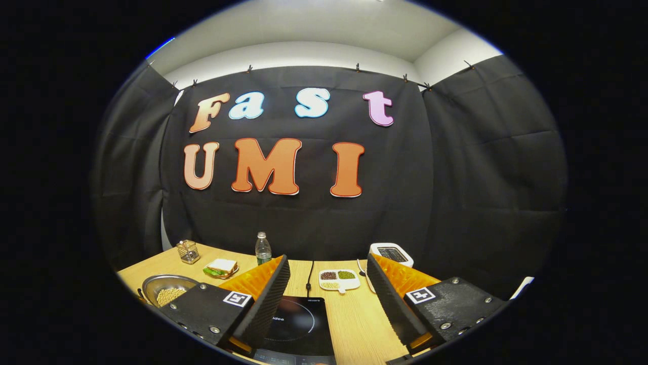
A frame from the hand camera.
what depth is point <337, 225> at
Roughly 31.8 inches
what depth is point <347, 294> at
Roughly 17.5 inches
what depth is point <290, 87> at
Roughly 30.4 inches
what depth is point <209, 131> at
Roughly 29.1 inches
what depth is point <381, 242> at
Roughly 32.8 inches
